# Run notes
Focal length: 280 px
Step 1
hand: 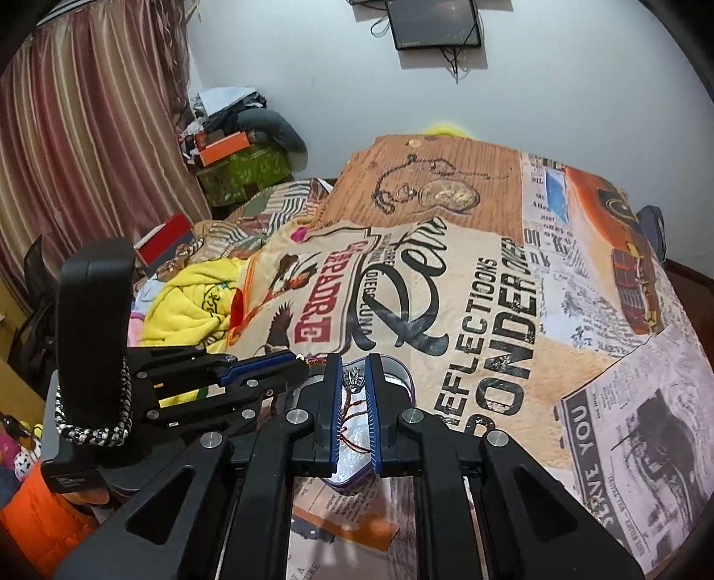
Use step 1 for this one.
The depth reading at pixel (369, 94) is 1150 mm.
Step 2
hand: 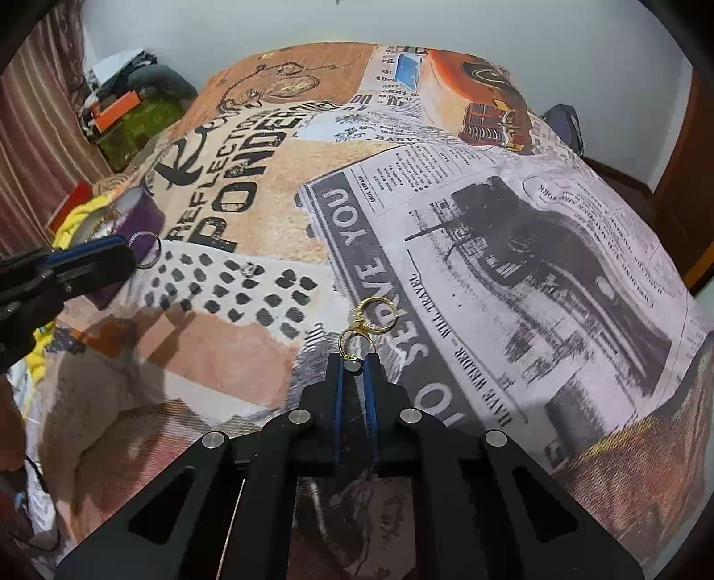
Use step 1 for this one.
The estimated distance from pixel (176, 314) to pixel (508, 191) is 699 mm.
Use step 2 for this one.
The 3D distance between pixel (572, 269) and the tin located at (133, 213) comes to 276 mm.
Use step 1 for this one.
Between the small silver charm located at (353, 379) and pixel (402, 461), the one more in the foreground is pixel (402, 461).
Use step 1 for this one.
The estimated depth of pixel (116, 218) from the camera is 1179 mm.
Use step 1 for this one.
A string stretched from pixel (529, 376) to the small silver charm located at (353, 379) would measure 145 mm.
